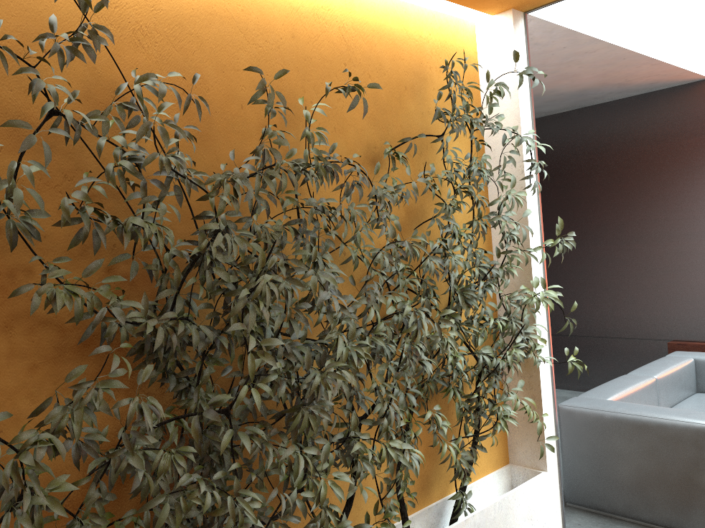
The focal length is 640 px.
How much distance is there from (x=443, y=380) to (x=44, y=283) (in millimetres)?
1987

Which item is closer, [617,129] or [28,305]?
[28,305]

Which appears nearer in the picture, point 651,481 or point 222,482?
point 222,482

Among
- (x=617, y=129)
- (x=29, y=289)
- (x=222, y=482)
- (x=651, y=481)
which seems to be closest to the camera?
(x=29, y=289)

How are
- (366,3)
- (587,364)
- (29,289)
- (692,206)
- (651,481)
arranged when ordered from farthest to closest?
(587,364) > (692,206) > (651,481) > (366,3) > (29,289)

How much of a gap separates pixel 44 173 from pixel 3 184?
0.25 metres

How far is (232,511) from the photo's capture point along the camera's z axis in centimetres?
186

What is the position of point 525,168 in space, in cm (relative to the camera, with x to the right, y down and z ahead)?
(97, -54, 355)

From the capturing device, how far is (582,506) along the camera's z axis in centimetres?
397

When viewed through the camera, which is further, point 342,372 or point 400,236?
point 400,236

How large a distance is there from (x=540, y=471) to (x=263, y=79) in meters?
2.66

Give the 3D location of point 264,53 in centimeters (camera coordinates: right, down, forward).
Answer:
(-37, -88, 267)

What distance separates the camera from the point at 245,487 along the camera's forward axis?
2.53 meters

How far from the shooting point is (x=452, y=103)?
10.3 ft

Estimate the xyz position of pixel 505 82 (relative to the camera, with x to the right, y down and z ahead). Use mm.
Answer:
(861, -1022, 3589)

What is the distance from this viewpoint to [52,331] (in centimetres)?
206

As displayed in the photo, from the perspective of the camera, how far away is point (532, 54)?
4476 mm

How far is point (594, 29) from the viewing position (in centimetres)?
418

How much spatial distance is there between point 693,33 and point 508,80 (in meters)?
2.93

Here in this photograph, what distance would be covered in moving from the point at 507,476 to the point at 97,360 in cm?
253

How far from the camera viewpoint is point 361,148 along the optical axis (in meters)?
3.04

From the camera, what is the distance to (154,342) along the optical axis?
2.11 meters

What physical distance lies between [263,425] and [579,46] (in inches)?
137
